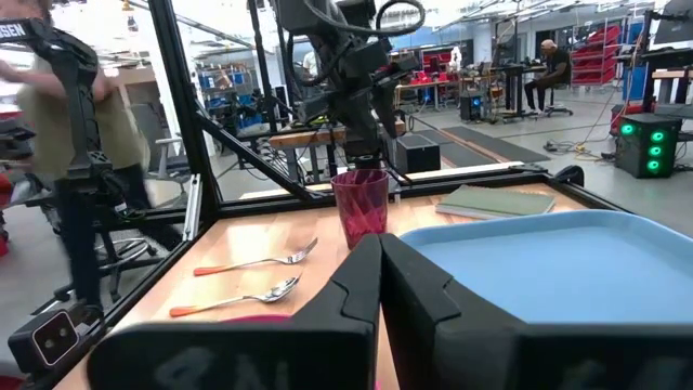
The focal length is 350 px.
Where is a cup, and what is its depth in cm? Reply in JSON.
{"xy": [364, 193], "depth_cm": 52.1}
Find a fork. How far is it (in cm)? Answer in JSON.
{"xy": [297, 258], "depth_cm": 54.2}
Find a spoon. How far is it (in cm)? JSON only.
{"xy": [283, 288], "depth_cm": 45.5}
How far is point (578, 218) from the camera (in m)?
0.531
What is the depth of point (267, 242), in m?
0.624
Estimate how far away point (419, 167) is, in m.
2.381
